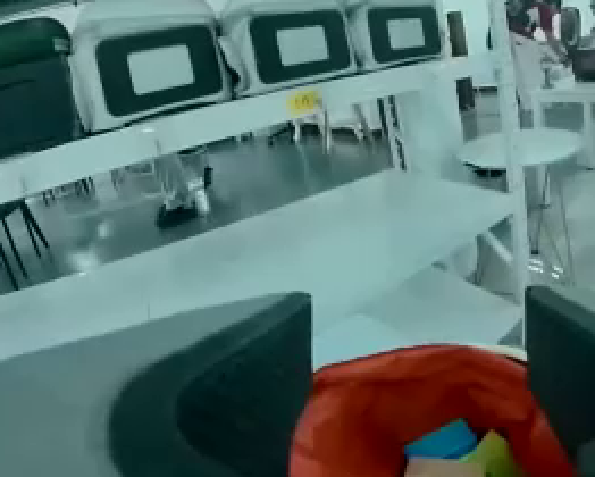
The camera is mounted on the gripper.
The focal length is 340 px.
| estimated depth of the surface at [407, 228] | 88.8 cm |
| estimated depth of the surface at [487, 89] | 410.2 cm |
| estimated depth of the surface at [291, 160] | 378.5 cm |
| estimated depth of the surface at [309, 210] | 117.9 cm |
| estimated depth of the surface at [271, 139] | 488.0 cm |
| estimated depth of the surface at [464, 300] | 118.7 cm |
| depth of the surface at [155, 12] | 58.9 cm |
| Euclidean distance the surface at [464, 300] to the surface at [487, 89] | 430.5 cm |
